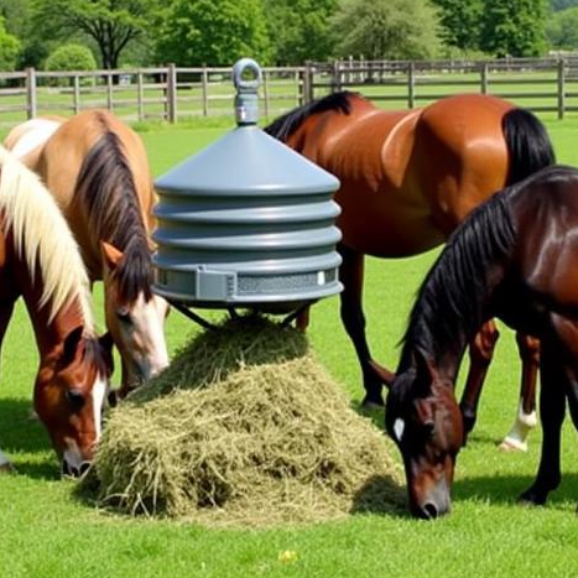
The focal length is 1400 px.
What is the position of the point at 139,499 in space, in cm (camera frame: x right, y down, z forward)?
(-69, 97, 646)

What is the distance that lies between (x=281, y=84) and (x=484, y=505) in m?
40.1

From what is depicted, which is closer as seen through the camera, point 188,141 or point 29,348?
point 29,348

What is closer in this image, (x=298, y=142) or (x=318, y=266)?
(x=318, y=266)

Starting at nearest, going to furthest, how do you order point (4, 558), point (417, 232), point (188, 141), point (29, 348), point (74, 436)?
point (4, 558) → point (74, 436) → point (417, 232) → point (29, 348) → point (188, 141)

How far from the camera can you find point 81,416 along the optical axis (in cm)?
721

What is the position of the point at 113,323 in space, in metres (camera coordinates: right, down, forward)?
(-0.97, 0.19, 7.68)

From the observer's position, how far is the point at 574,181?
6.63 m

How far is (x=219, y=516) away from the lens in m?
6.43

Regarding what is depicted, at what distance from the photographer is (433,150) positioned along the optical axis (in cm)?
844

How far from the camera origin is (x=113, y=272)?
24.9 feet

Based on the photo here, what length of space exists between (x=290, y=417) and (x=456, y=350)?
0.86 metres

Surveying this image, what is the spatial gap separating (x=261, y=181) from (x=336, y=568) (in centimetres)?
194

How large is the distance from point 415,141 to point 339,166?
0.59 m

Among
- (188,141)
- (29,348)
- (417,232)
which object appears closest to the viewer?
(417,232)

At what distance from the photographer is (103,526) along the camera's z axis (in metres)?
6.37

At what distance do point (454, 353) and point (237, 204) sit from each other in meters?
1.24

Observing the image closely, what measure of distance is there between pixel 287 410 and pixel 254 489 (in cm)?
41

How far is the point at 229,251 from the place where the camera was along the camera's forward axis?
21.6ft

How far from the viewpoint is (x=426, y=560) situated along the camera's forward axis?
5.71m

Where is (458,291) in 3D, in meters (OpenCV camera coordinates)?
(0.77, 0.01, 6.34)

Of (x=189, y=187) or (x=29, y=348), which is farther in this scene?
(x=29, y=348)

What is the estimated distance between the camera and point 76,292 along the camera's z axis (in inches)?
283
